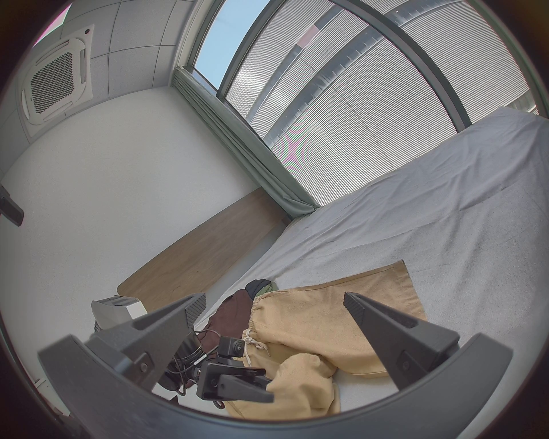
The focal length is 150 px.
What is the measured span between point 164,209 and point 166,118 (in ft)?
3.604

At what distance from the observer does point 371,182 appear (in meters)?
0.859

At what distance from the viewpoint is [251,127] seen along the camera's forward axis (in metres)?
1.319

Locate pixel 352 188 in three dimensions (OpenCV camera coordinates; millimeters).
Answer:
(629, -247, 1094)

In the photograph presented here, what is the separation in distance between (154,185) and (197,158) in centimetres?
48.3

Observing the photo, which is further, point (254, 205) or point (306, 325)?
point (254, 205)

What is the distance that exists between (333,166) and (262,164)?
2.042ft

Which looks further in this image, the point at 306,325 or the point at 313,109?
the point at 313,109

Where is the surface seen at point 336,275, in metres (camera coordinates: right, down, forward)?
(0.189, 0.168, 0.406)

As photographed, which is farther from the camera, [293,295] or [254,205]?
[254,205]

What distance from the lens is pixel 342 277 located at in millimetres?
383

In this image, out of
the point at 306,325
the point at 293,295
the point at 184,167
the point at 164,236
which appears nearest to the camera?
the point at 306,325

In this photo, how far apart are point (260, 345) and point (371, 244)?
438 mm

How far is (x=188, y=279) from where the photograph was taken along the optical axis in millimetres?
848

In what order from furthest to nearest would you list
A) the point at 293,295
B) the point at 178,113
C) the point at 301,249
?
the point at 178,113, the point at 301,249, the point at 293,295

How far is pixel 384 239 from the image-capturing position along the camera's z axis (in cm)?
38.1

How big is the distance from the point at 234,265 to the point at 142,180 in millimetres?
1001

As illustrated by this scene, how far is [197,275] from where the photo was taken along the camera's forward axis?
0.887 m

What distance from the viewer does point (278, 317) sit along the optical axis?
370 millimetres

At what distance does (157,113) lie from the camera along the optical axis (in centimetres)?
113.7

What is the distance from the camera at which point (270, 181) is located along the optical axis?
1.329 m

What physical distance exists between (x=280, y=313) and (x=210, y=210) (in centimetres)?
100.8

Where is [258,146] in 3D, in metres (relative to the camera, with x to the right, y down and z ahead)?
(-0.143, -0.652, 1.244)
